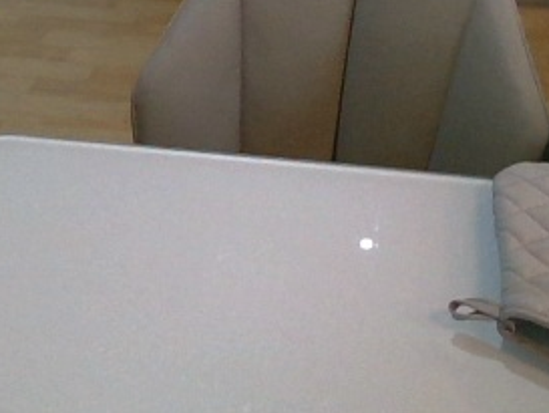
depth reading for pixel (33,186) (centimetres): 75.3
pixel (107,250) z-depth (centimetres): 67.9
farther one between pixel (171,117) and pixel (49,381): pixel (171,117)
